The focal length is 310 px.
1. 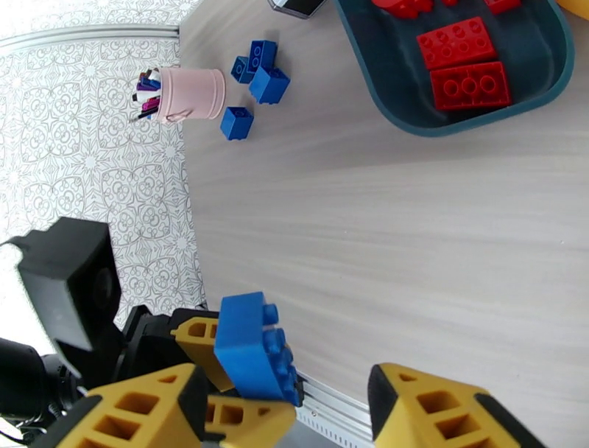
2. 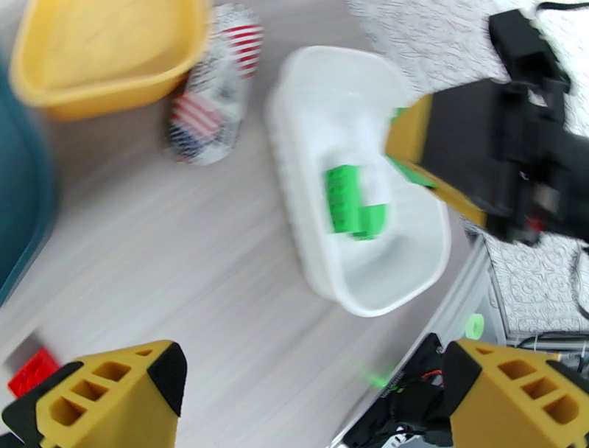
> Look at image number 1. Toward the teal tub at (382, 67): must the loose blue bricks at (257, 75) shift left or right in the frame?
right
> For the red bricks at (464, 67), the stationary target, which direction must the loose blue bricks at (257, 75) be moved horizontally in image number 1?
right
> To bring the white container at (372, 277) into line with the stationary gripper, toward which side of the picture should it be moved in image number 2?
left
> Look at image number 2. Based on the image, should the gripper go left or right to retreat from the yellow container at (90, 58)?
right
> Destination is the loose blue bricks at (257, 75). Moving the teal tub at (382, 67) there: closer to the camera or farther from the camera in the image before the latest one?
farther
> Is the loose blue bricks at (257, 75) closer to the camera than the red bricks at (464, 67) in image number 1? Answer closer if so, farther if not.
farther
